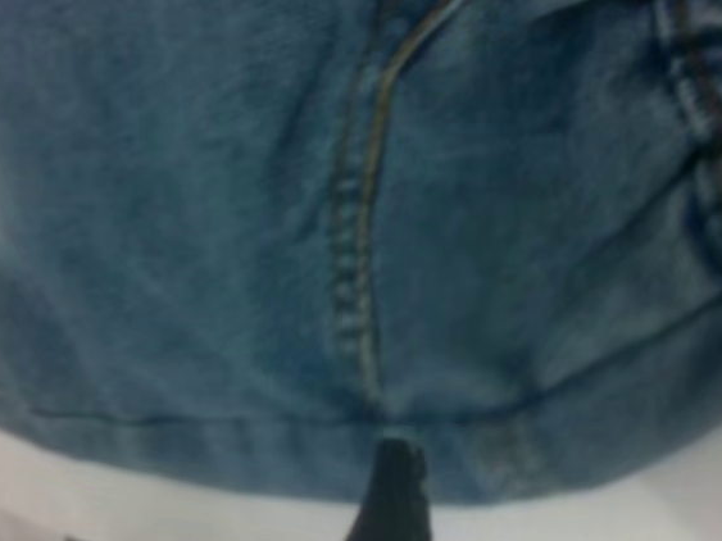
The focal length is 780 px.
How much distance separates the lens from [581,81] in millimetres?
143

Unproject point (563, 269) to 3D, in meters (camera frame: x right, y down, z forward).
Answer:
(0.040, 0.000, 0.157)

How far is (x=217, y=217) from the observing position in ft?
0.660

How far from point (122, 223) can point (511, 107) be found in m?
0.124

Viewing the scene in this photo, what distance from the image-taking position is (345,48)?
0.165m

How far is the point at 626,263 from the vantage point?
150mm

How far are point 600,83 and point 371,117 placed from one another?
1.90 inches

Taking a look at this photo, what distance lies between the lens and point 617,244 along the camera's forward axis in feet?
0.491

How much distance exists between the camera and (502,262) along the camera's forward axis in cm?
16.3

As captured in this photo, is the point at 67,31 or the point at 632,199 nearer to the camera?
the point at 632,199

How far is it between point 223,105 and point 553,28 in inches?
3.14

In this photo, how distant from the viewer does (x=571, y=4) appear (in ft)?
0.456

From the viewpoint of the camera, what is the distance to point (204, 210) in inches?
7.98

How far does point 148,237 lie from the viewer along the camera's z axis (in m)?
0.221

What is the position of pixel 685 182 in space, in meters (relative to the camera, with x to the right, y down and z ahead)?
(0.056, -0.015, 0.139)

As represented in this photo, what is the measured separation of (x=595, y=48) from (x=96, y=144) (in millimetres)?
140

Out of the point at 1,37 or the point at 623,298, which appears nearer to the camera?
the point at 623,298

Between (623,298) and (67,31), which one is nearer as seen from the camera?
(623,298)

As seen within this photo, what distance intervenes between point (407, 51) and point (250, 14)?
1.51 inches

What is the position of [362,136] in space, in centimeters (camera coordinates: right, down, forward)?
(0.0, -2.9, 17.1)

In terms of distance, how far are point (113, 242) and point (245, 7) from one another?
0.091m
